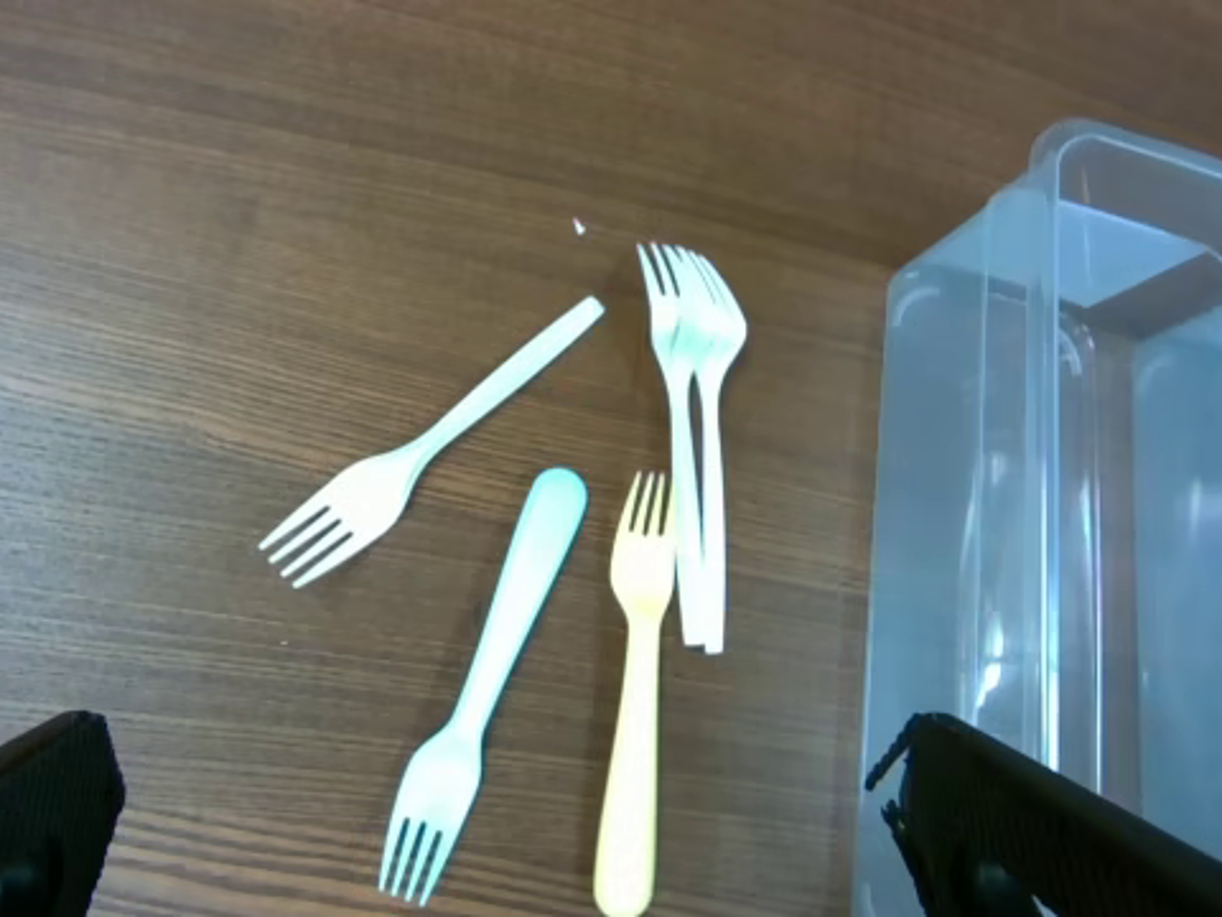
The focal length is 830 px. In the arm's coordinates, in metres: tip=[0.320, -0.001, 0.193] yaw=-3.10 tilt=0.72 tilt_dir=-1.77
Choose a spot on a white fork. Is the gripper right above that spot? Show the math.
White fork: at (344, 518)
Going straight down, the gripper lands at: (390, 687)
Offset right in the picture ≈ -0.019 m
Offset up in the picture ≈ 0.059 m
Picture right, in the arm's axes = (cos(yaw), sin(yaw)) = (cos(-3.10), sin(-3.10)) = (-0.999, -0.042)
Picture up, in the arm's axes = (-sin(yaw), cos(yaw)) = (0.042, -0.999)
Move = offset right · picture right + offset up · picture up = -0.019 · (-0.999, -0.042) + 0.059 · (0.042, -0.999) = (0.021, -0.058) m
Target = tip + move = (0.320, -0.001) + (0.021, -0.058) = (0.341, -0.059) m
Length of the move = √(0.021² + (-0.058)²) = 0.062 m
Lined up (within 0.02 m)? 0.062 ≥ 0.02, so no
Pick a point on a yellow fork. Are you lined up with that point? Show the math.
Yellow fork: at (645, 543)
Going straight down, the gripper lands at: (390, 687)
Offset right in the picture ≈ 0.095 m
Offset up in the picture ≈ 0.054 m
Picture right, in the arm's axes = (cos(yaw), sin(yaw)) = (cos(-3.10), sin(-3.10)) = (-0.999, -0.042)
Picture up, in the arm's axes = (-sin(yaw), cos(yaw)) = (0.042, -0.999)
Move = offset right · picture right + offset up · picture up = 0.095 · (-0.999, -0.042) + 0.054 · (0.042, -0.999) = (-0.093, -0.058) m
Target = tip + move = (0.320, -0.001) + (-0.093, -0.058) = (0.227, -0.059) m
Length of the move = √((-0.093)² + (-0.058)²) = 0.110 m
Lined up (within 0.02 m)? 0.110 ≥ 0.02, so no
